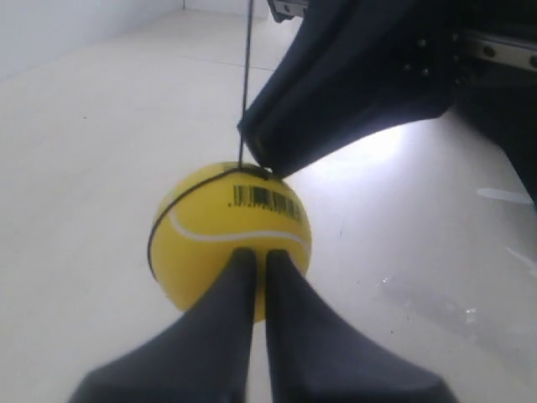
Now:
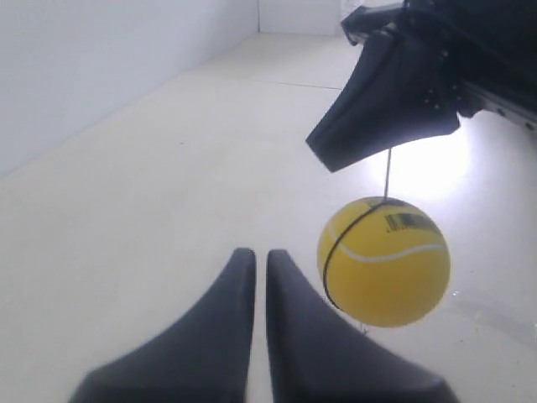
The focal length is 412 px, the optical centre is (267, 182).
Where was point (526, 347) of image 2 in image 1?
[458, 335]
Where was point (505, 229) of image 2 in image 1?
[432, 213]
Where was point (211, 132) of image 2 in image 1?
[124, 107]
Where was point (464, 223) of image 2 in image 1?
[392, 207]
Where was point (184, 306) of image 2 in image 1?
[73, 308]
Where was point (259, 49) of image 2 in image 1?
[184, 26]
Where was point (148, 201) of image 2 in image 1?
[39, 183]
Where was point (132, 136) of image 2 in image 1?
[25, 109]
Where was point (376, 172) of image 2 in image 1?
hidden
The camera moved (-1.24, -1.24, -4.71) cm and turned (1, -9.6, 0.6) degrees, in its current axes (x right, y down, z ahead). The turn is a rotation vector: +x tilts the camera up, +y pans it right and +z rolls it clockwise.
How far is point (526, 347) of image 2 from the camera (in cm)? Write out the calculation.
Match in image 1: (458, 335)
Lens distortion: small
Corrected for the turn = (458, 335) rotated by (-1, 9.6, -0.6) degrees = (554, 357)
Shift in x = 554 - 526 = 28 px
Pixels from centre = 554 - 267 = 287 px
Depth = (focal length * move right - pixels from centre * move ahead) / shift = (412 * (-1.24) - 287 * (-4.71)) / 28 = (-510.88 - (-1351.77)) / 28 = 840.89 / 28 = 30.0 cm
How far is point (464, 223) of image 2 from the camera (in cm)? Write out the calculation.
Match in image 1: (392, 207)
Lens distortion: small
Corrected for the turn = (392, 207) rotated by (-1, 9.6, -0.6) degrees = (473, 214)
Shift in x = 473 - 464 = 9 px, too small to triangulate
Depth by eye: about 42.7 cm
